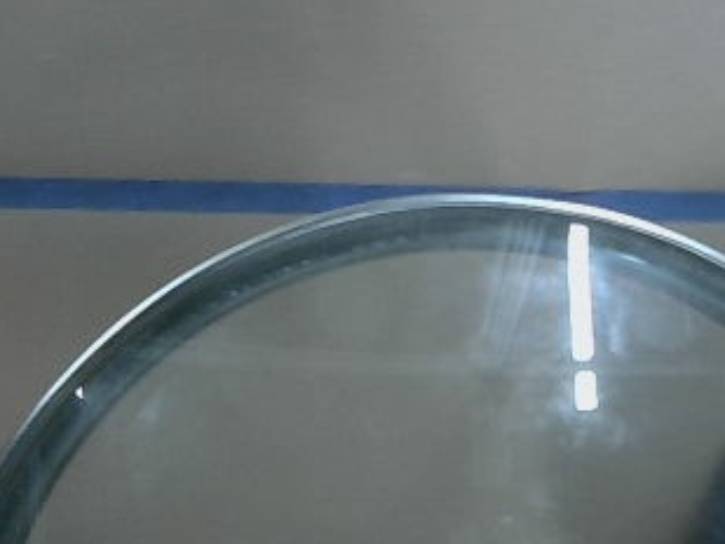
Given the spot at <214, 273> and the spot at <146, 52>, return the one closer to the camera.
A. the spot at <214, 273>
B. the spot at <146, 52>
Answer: A. the spot at <214, 273>
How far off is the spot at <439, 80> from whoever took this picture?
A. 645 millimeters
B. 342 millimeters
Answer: B. 342 millimeters
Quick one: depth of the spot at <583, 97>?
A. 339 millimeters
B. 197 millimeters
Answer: A. 339 millimeters
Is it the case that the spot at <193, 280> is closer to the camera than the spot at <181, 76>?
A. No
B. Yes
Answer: B. Yes
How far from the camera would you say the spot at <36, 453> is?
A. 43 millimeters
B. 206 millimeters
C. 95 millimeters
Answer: B. 206 millimeters
